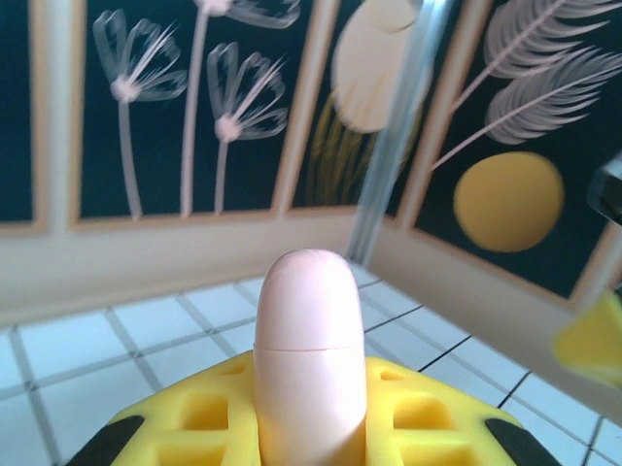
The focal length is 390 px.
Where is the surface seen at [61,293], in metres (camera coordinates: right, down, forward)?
(-0.316, 0.075, 0.486)

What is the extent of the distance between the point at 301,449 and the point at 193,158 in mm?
524

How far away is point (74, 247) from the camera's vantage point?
476 mm

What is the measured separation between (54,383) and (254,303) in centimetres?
28.0

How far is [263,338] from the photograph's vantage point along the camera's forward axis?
68 millimetres

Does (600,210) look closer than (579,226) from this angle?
Yes

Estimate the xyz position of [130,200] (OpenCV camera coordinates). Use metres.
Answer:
(-0.234, -0.046, 0.503)

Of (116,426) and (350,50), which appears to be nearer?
(116,426)

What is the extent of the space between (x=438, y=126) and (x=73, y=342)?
702 millimetres

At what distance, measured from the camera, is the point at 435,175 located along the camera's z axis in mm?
770

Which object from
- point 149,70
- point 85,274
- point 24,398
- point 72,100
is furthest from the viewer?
point 85,274

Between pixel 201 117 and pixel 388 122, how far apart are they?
0.427m

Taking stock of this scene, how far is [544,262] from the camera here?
0.645 metres

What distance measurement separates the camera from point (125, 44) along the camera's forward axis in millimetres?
426

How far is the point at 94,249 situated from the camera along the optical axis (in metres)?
0.494

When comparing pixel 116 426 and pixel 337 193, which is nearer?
pixel 116 426

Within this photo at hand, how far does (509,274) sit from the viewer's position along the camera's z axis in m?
0.684

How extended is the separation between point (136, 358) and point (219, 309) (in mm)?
148

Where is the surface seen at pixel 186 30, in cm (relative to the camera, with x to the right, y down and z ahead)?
(-14.9, -24.8, 46.3)

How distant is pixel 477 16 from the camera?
0.683 meters

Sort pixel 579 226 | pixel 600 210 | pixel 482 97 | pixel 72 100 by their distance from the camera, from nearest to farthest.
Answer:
pixel 600 210, pixel 72 100, pixel 579 226, pixel 482 97

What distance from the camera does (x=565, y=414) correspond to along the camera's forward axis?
1.719ft

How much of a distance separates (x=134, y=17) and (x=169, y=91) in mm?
86
